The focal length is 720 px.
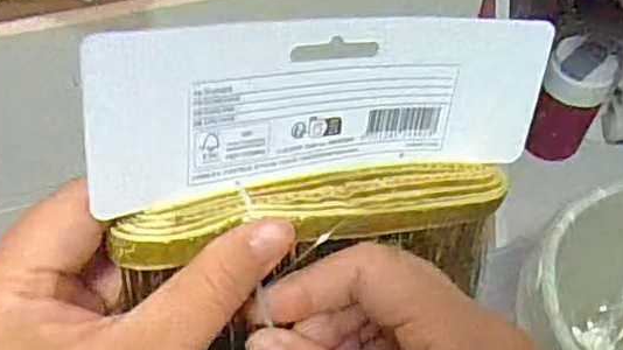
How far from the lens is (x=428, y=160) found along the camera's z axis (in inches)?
10.50

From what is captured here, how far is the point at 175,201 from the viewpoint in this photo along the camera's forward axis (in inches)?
8.65

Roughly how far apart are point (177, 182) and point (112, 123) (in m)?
0.029

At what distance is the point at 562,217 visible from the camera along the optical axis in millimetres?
621

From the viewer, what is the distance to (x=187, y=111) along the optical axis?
0.212 m

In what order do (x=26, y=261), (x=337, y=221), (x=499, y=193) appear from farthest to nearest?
(x=499, y=193)
(x=337, y=221)
(x=26, y=261)

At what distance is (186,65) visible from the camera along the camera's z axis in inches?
8.11

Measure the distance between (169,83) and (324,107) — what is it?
0.057 metres

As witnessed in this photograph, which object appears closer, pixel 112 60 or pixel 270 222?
pixel 112 60

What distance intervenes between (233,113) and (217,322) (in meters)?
0.063

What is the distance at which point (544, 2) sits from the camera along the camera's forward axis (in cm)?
111.9

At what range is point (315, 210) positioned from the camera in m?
0.231

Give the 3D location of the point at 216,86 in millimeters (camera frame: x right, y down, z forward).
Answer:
(-28, -26, 214)

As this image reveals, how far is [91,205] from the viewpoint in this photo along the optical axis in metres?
0.203

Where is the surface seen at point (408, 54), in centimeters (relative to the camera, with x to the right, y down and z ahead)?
(3.3, -4.1, 24.4)

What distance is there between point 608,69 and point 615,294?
1.040 feet

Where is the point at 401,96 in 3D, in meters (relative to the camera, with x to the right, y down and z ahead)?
(0.032, -0.027, 0.252)

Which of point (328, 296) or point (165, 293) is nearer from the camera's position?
point (165, 293)

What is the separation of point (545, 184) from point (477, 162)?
0.786 metres

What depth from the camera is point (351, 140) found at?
0.824ft

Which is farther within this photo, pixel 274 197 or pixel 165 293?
pixel 274 197

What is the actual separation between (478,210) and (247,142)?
91 mm

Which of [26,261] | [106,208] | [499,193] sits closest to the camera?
[26,261]
